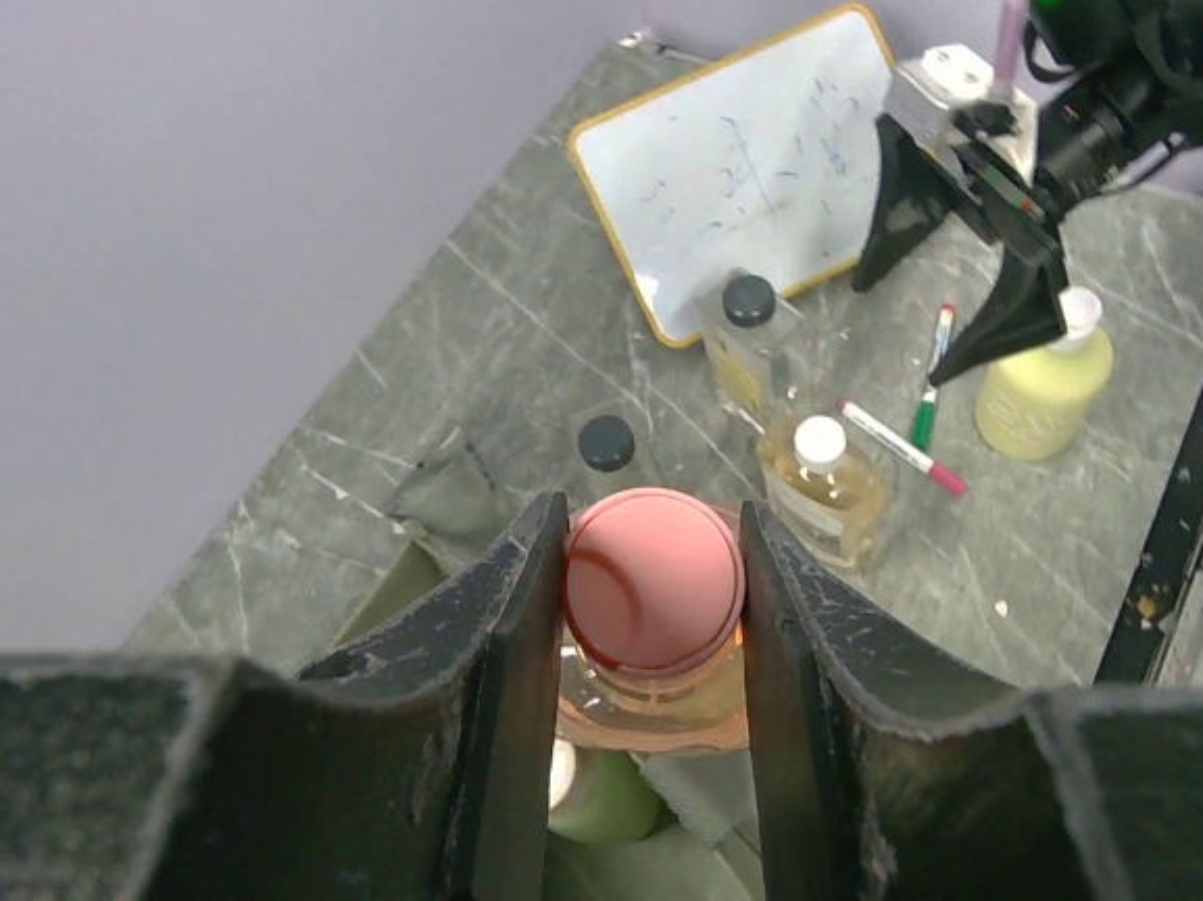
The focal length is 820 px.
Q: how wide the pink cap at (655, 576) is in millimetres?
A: 27
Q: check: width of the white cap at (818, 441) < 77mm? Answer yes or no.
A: yes
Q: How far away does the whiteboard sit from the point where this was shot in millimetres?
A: 721
